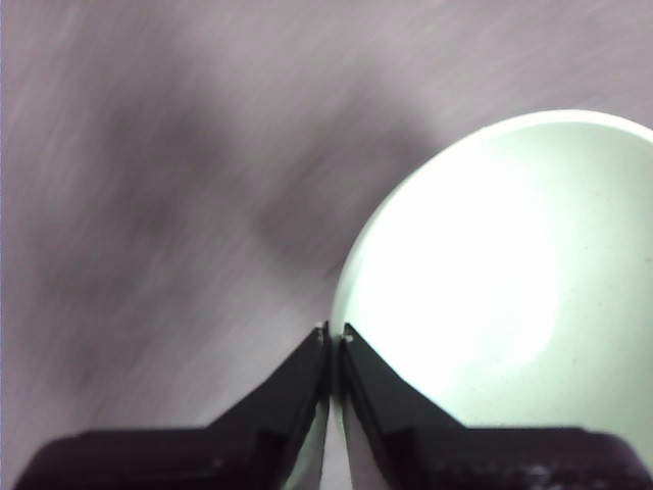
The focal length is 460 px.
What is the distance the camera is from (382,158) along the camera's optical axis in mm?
307

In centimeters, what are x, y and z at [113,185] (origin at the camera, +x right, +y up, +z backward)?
(-12.4, 3.4, -26.3)

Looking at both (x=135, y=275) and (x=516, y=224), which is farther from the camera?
(x=135, y=275)

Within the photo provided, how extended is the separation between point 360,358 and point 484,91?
289 millimetres

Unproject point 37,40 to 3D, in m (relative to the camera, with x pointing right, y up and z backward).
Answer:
(-0.172, 0.119, -0.268)

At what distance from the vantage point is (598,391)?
169mm

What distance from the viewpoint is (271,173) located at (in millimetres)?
286

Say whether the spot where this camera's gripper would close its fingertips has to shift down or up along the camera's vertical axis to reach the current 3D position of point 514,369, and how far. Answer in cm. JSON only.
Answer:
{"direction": "down", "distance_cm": 1.9}

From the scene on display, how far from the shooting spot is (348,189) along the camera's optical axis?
0.297 meters

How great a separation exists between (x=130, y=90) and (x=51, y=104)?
0.043 meters

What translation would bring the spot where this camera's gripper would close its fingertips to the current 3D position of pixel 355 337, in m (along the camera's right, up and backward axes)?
(0.006, 0.003, 0.013)

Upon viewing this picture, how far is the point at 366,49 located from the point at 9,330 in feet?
0.892

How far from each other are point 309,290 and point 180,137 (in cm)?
12.0

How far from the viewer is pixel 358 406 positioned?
92 millimetres

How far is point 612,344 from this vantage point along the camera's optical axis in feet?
0.556

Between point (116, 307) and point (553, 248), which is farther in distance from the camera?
point (116, 307)

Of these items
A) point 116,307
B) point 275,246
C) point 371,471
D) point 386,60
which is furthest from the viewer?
point 386,60

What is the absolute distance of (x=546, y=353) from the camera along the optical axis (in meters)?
0.174

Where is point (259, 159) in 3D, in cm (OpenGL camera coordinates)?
(-4.6, 5.3, -28.6)

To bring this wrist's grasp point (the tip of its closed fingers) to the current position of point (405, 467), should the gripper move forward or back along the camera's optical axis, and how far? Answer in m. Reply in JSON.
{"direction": "back", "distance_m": 0.071}

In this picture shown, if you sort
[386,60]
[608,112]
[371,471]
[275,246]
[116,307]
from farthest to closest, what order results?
[608,112] → [386,60] → [275,246] → [116,307] → [371,471]

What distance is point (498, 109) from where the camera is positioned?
1.108 ft

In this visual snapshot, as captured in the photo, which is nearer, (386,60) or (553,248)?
(553,248)

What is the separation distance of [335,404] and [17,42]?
0.914ft

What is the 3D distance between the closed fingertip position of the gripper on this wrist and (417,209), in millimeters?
52

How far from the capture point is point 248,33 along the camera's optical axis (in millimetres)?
300

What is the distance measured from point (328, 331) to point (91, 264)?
182 millimetres
